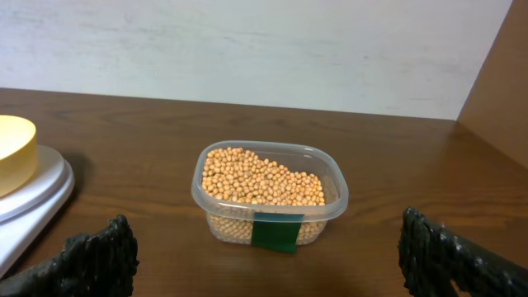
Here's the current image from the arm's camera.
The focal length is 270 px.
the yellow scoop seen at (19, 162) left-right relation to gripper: Left.
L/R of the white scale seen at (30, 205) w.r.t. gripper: Left.
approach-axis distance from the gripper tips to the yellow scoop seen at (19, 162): 15.9 cm.
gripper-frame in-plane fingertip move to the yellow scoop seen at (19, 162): 24.1 cm to the left / 5.1 cm down.
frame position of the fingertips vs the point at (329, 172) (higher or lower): Lower.
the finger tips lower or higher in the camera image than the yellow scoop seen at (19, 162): Lower.
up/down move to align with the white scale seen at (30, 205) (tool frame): 9.4 cm down.
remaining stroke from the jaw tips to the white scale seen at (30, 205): 14.6 cm.
